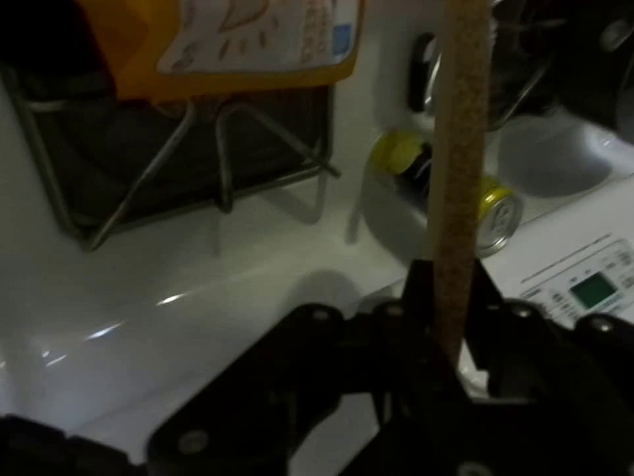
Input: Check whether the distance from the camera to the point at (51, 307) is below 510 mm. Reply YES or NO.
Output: YES.
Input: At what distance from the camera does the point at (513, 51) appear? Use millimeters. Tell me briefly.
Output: That's 472 mm.
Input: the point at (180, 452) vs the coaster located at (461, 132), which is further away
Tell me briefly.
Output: That's the coaster located at (461, 132).
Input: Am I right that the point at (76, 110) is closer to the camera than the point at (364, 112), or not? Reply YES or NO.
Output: YES.
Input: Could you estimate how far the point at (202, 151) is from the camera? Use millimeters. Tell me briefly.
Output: I'd estimate 364 mm.
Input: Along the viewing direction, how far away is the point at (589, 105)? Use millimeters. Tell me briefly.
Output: Somewhere near 476 mm.
